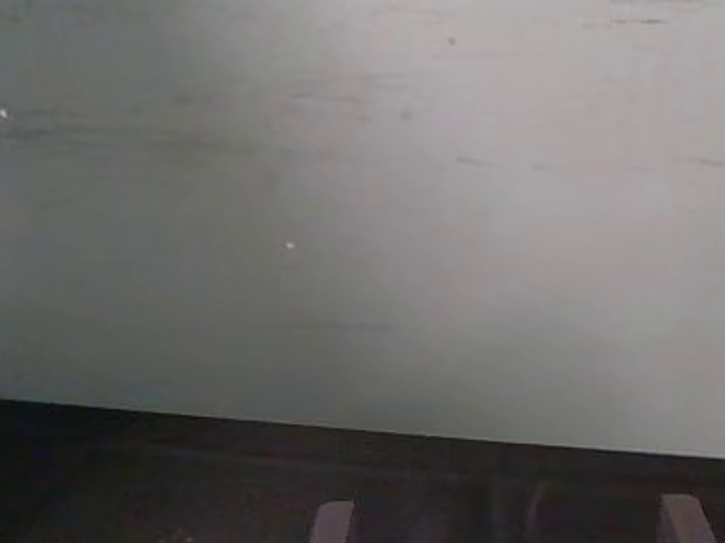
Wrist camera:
Where along the depth axis is point column 477, row 148, counting from the camera (cm)? Answer: 72.3
Can you tell if point column 523, row 350 is more than 100 cm away from the camera? Return a boolean. Answer: false
Range to point column 349, row 341 (cm)? Answer: 83.1
How far is point column 360, row 398 from where the picture was taken (cm)? Answer: 85.1
Find the real distance, not the image one, between point column 360, row 398 and point column 672, row 161. (in cm) Answer: 41.9
whats closer to the camera point column 672, row 161 or point column 481, row 341 Answer: point column 672, row 161
